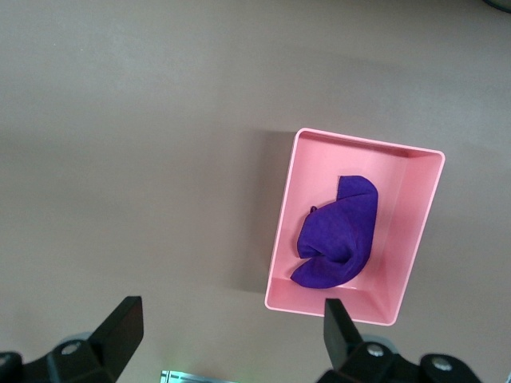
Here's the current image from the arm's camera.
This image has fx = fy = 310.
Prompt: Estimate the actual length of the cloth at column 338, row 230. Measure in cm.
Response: 22.5

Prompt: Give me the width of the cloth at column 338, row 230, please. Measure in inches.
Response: 5.5

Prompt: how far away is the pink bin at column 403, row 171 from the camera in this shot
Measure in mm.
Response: 591

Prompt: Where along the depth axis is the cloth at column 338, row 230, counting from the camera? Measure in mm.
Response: 580

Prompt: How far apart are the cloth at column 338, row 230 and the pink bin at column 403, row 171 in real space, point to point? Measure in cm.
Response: 17.2

